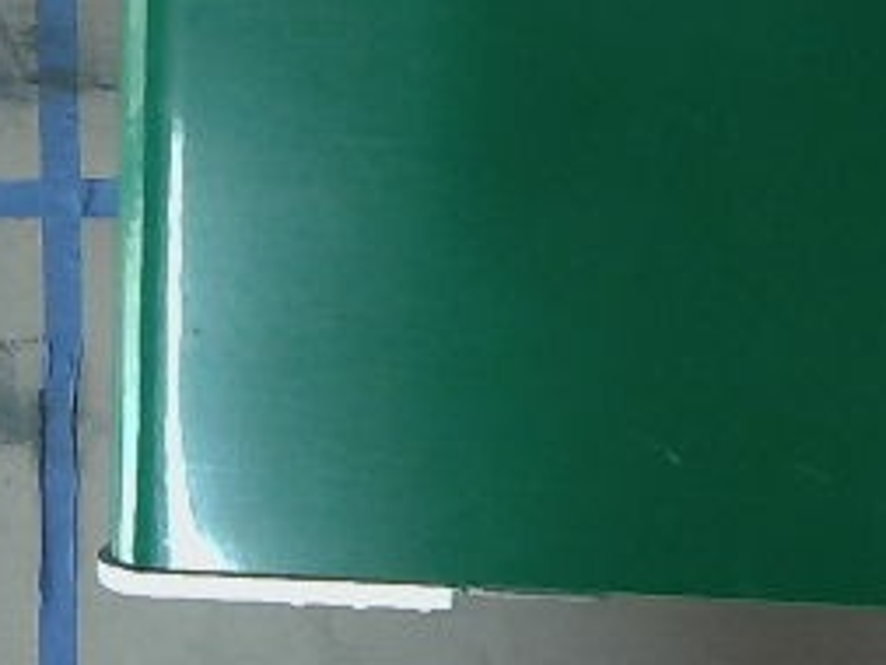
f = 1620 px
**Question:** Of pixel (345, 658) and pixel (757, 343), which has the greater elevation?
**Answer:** Pixel (757, 343) is higher.

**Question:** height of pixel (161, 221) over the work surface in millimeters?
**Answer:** It's 71 mm up.

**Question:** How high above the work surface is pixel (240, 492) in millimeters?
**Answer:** Its height is 73 mm.

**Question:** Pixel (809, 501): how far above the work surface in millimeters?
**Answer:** It's 72 mm up.

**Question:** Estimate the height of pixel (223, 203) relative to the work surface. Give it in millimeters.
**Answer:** It's 71 mm up.

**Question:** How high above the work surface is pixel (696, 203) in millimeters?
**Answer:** Its height is 70 mm.

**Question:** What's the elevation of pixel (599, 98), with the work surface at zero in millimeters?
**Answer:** Its height is 70 mm.

